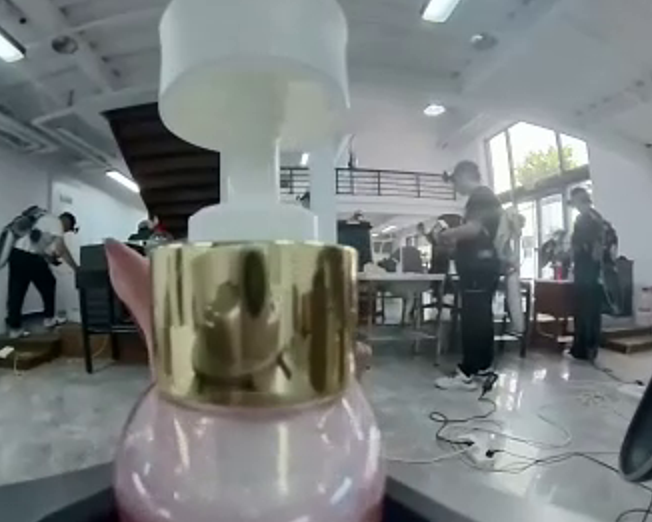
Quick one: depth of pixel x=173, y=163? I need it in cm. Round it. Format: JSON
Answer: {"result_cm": 359}
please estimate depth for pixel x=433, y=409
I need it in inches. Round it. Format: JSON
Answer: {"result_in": 66}
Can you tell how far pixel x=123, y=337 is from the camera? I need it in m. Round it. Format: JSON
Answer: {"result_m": 2.42}
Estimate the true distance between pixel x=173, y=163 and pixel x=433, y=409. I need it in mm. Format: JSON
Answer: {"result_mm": 3912}
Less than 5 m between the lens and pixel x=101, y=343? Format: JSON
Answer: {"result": true}
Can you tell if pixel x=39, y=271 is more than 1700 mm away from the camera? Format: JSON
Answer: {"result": true}
